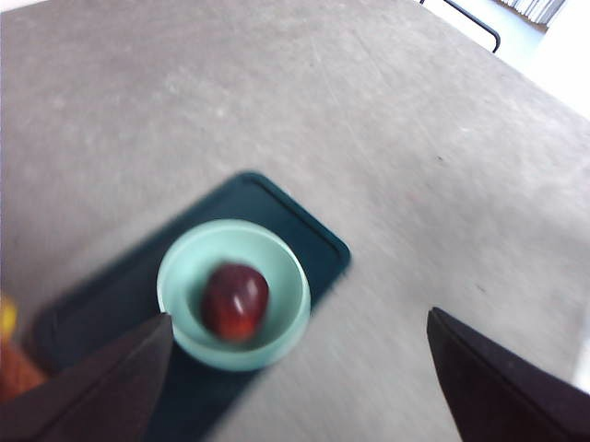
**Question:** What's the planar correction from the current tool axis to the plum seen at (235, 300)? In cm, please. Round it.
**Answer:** Shift 6cm left and 11cm down.

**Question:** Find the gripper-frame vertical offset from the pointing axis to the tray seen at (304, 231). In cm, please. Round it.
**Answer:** It's 10cm down.

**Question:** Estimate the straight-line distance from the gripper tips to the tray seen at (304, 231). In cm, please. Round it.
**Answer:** I'd put it at 34cm.

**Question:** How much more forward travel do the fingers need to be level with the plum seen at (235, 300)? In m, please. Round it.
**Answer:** Around 0.20m forward.

